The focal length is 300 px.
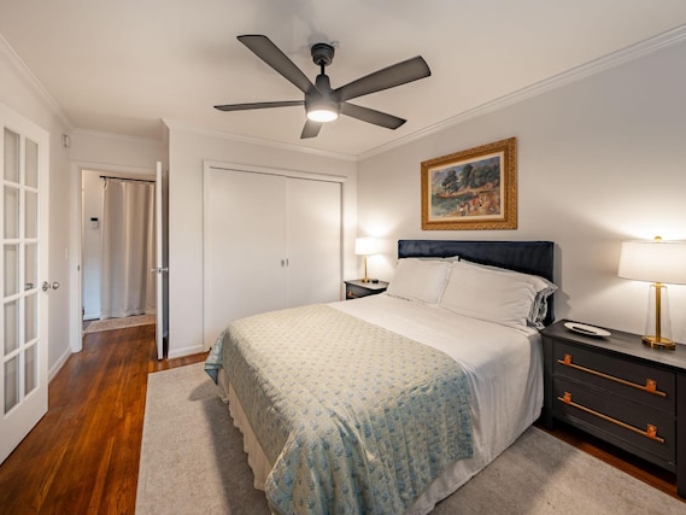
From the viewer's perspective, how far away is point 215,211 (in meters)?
3.44

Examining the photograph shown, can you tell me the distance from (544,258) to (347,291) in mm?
2373

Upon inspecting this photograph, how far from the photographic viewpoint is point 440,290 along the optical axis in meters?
2.83

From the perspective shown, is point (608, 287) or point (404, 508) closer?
point (404, 508)

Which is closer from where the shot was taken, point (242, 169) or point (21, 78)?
point (21, 78)

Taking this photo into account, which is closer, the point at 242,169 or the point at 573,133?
the point at 573,133

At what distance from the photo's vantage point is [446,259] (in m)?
3.00

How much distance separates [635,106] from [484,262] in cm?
145

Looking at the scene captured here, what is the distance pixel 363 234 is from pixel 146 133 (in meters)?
2.99

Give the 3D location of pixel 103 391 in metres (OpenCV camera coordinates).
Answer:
(-2.07, 1.15, 2.56)

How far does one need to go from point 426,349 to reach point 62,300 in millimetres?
3618

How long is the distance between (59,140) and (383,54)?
3.21 meters

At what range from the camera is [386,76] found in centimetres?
167

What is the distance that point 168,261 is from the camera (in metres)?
3.31

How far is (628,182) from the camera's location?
80.2 inches

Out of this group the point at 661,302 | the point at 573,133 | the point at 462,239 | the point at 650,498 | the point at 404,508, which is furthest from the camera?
the point at 462,239

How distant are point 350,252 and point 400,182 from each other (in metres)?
1.29

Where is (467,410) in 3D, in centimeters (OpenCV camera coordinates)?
(64, 79, 156)

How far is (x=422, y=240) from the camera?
347cm

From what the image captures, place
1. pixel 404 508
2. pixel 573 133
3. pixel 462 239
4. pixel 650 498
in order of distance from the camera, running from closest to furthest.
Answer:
pixel 404 508
pixel 650 498
pixel 573 133
pixel 462 239

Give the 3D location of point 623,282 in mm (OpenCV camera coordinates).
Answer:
(1918, 173, 2073)

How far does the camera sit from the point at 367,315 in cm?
252

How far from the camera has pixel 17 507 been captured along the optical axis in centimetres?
145
